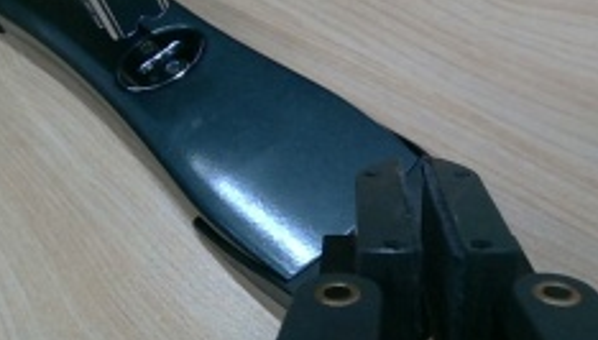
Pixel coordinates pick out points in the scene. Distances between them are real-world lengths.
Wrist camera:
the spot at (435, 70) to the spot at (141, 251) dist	9.9 cm
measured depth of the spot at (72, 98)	19.2 cm
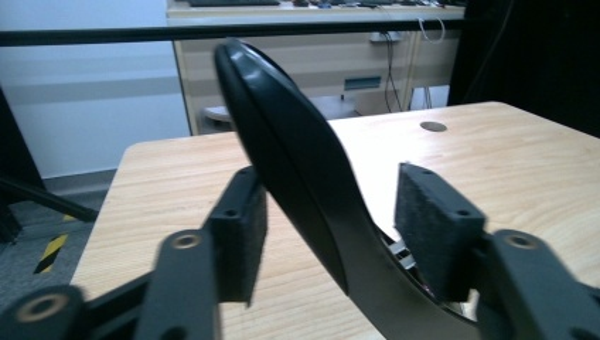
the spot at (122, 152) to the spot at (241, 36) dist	80.4 cm
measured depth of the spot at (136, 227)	34.4 cm
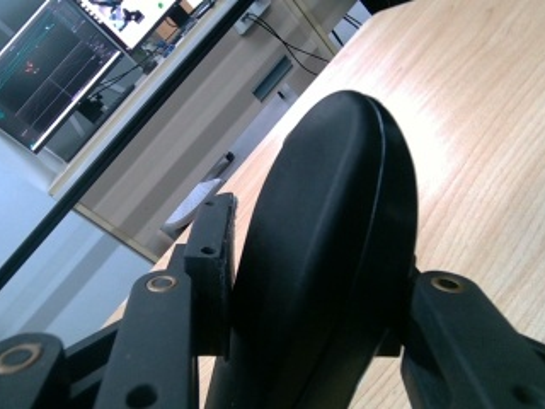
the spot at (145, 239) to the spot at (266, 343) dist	156.2 cm
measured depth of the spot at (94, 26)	162.2 cm
